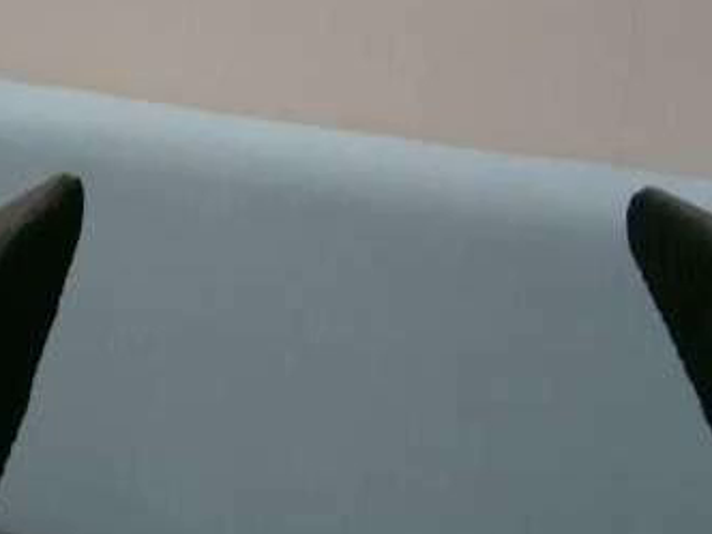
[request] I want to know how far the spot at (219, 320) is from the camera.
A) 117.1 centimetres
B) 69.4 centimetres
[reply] B)
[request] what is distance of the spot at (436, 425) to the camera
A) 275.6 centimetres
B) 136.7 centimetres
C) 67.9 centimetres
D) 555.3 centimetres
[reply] C)
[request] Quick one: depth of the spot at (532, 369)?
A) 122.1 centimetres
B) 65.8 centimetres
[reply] B)
